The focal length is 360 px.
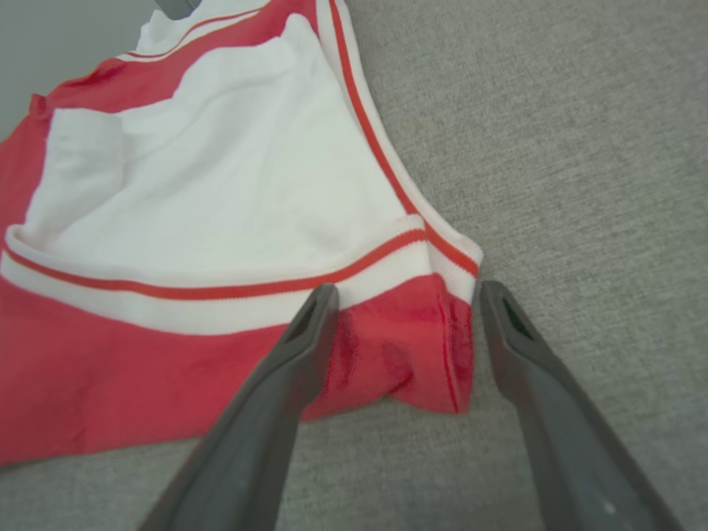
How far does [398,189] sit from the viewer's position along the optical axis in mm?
119

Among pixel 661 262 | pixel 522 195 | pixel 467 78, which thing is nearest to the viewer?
pixel 661 262

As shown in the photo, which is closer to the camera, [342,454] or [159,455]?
[342,454]

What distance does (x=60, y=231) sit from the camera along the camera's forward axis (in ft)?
0.49

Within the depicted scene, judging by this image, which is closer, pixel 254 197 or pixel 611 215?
pixel 611 215

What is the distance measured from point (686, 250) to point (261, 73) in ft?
0.53

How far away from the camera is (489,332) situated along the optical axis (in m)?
0.09

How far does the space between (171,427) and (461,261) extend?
102 millimetres

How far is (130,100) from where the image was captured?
219 millimetres

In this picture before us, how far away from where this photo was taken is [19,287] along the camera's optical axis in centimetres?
14.2

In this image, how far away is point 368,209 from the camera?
11.7 centimetres

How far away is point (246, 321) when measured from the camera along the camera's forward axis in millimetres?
119

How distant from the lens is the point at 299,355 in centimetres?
8.3

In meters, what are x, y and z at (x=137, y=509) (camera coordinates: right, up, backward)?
(-0.067, -0.076, -0.118)

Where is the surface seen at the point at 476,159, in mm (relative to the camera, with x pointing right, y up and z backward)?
(41, 35, -116)

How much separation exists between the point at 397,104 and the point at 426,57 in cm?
2.7

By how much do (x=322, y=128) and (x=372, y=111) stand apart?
0.02m

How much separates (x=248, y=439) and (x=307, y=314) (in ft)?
0.12

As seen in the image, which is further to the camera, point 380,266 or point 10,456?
point 10,456

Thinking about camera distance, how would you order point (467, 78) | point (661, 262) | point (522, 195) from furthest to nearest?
point (467, 78)
point (522, 195)
point (661, 262)

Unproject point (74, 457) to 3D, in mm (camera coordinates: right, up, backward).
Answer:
(-100, -69, -137)

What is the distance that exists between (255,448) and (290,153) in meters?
0.10

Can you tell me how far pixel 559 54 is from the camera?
12.1cm
